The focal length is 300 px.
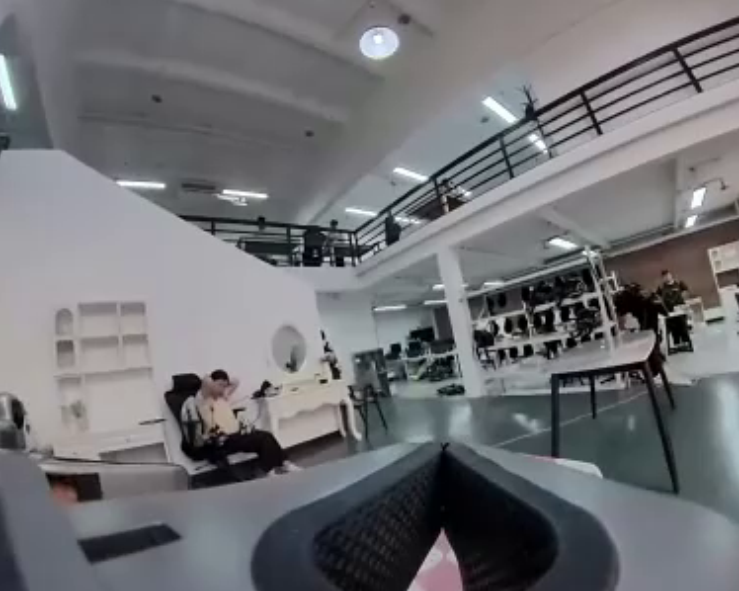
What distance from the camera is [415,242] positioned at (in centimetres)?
471.7

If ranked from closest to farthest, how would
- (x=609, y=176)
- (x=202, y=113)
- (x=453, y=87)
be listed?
(x=609, y=176)
(x=453, y=87)
(x=202, y=113)

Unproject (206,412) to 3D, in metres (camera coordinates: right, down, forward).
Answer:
(-1.549, 1.054, 2.658)

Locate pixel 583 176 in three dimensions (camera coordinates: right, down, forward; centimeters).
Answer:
(229.4, -135.3, 263.2)

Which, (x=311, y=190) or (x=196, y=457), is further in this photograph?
(x=311, y=190)

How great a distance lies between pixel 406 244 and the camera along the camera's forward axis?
4.875 meters

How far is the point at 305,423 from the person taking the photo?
3451 millimetres

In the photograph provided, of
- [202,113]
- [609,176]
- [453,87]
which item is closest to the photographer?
[609,176]

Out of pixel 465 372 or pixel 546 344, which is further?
pixel 465 372

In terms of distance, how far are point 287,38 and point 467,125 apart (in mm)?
3272

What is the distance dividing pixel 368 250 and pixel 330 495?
6431mm

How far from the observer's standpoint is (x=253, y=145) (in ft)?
19.367

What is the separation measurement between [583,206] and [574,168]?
0.931m

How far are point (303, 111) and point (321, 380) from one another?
4.887 meters

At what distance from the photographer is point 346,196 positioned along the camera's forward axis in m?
6.524

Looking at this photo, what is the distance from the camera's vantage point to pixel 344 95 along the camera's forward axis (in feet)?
16.976

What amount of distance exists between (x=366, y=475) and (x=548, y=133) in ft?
14.056

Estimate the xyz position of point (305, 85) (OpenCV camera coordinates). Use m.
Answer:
(-1.297, -3.704, 4.879)

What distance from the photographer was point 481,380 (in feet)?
13.288

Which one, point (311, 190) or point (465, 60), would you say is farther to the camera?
point (311, 190)

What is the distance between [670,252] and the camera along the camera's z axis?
3.509 m

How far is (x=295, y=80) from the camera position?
4731 mm

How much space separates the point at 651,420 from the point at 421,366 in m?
4.762
